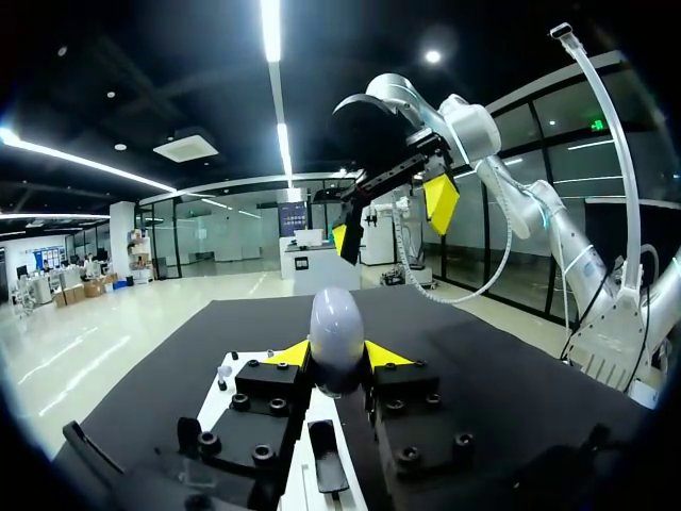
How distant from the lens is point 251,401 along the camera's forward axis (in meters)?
0.069

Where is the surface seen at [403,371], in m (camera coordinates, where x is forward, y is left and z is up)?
(0.083, -0.025, -0.047)

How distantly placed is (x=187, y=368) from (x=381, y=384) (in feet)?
1.136

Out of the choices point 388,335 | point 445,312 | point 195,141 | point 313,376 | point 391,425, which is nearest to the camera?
point 391,425

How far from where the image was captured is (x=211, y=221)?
4498 millimetres

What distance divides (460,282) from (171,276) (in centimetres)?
609.5

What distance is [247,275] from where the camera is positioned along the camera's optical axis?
176.74 inches

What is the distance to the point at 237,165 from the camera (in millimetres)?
3977

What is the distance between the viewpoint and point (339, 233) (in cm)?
21.5

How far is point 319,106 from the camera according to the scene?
2.489m

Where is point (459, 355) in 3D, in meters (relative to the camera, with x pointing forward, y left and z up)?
(0.286, -0.176, -0.145)

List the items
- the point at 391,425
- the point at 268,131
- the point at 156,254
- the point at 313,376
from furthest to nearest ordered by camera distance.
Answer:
the point at 156,254
the point at 268,131
the point at 313,376
the point at 391,425

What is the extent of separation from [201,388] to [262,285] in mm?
3458

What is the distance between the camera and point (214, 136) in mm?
2716

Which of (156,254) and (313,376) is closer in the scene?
(313,376)

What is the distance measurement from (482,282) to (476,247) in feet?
1.517

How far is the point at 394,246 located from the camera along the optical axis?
4434 mm

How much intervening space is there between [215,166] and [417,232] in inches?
158.39

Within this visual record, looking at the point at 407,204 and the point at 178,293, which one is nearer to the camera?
the point at 407,204

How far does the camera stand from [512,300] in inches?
75.99

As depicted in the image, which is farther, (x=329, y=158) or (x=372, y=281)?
(x=329, y=158)

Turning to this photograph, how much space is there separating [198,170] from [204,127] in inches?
67.41

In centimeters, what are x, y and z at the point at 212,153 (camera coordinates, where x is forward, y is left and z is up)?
(295.9, 217.8, 175.0)
